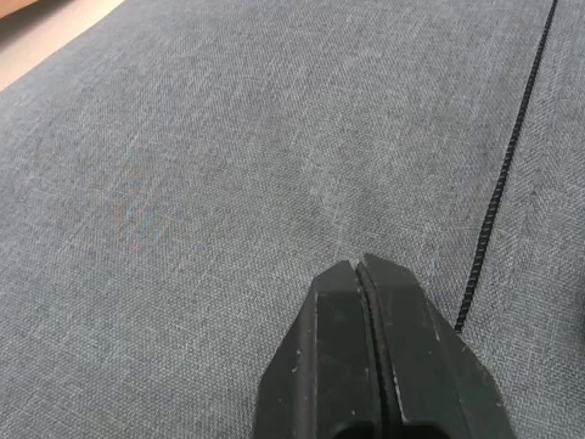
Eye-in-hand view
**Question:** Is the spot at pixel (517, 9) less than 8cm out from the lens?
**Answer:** No.

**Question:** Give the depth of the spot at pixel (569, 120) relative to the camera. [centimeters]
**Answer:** 10.0cm.

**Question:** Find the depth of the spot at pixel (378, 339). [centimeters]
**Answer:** 6.5cm.

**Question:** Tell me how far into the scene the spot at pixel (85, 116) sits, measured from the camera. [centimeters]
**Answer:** 14.0cm.

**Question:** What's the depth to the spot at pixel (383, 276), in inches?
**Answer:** 3.0in.

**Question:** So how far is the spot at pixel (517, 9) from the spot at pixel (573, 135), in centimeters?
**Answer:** 4.6cm.

